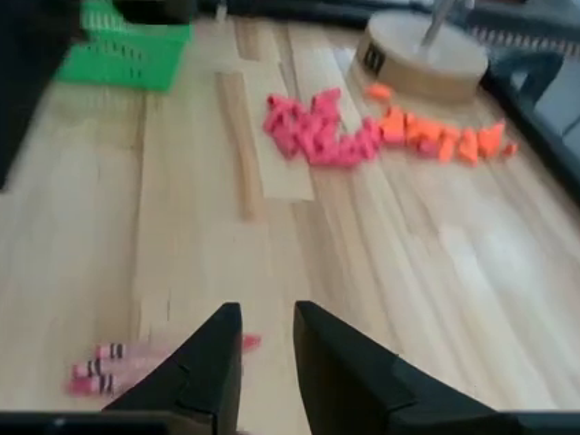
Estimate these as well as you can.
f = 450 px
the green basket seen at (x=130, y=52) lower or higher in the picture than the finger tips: Higher
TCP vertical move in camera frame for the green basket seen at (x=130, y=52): Up
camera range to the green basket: 37.5 centimeters
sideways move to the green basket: Left: 9.6 centimeters
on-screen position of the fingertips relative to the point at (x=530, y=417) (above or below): Above
